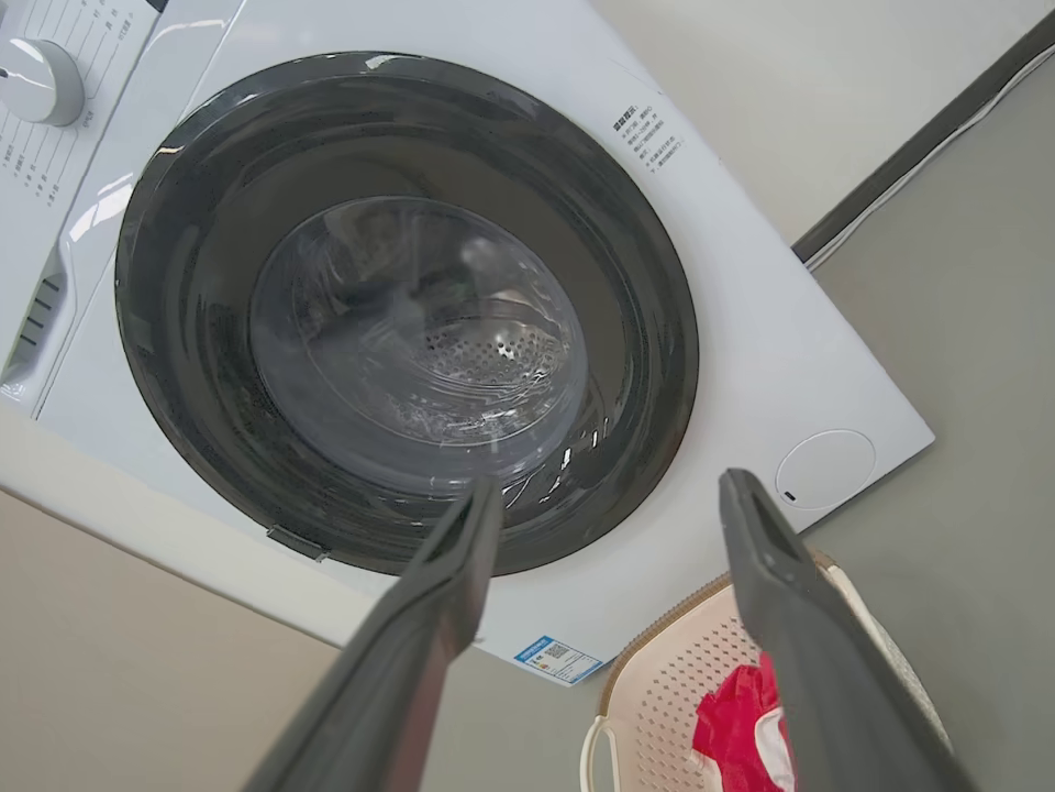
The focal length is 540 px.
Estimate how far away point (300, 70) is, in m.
0.341
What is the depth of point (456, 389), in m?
0.542
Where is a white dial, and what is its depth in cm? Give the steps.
Location: (39, 79)
Edges: (30, 122), (46, 40)
Span in the image = sqrt((46 - 30)^2 + (122 - 40)^2) = 84 px
True span ≈ 5.6 cm
Distance from the camera = focal length * true span / span in the image = 540 * 5.6 / 84 = 36.0 cm
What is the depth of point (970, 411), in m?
0.573
